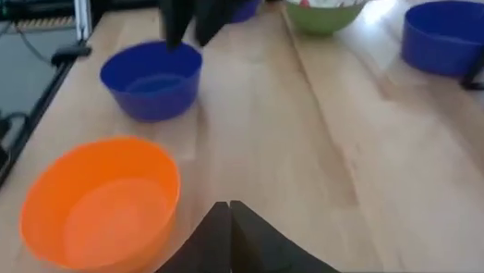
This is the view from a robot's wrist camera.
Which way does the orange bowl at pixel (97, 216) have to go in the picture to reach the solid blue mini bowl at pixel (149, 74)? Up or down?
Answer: up
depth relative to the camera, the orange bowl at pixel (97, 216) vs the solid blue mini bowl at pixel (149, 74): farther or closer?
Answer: closer
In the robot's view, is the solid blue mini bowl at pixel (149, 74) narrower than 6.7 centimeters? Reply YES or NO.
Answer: NO
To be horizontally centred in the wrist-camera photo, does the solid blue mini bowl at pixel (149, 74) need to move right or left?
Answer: right
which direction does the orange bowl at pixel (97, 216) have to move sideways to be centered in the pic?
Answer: right
